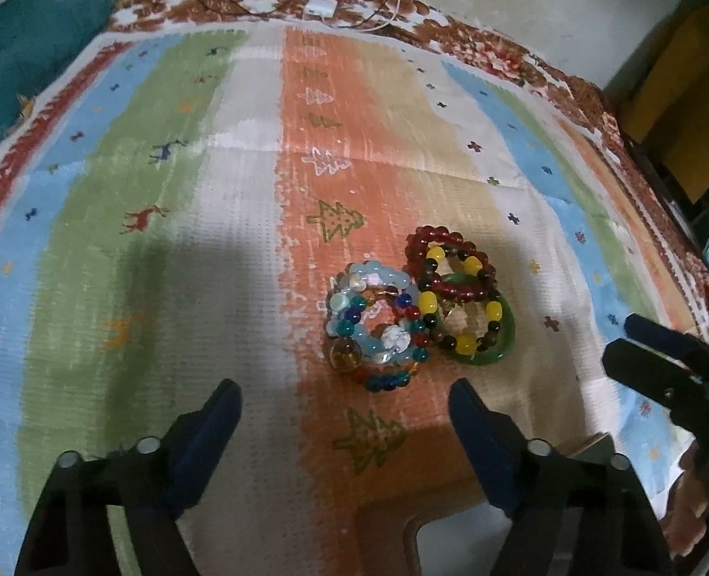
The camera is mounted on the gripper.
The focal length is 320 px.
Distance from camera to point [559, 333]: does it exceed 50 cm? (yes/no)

no

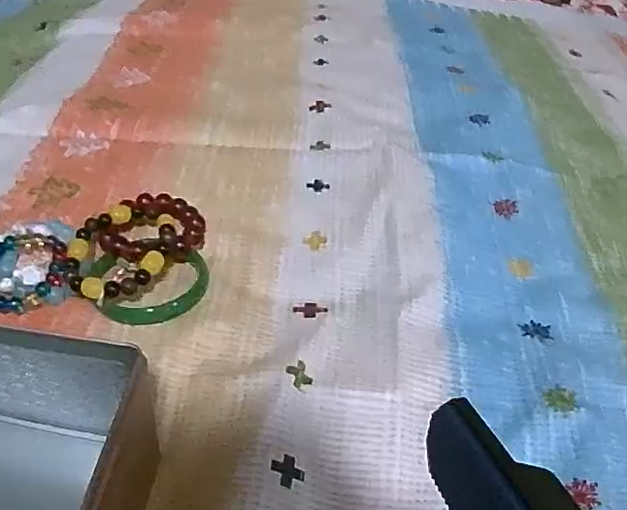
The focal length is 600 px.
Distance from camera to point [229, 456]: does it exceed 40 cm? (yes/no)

no

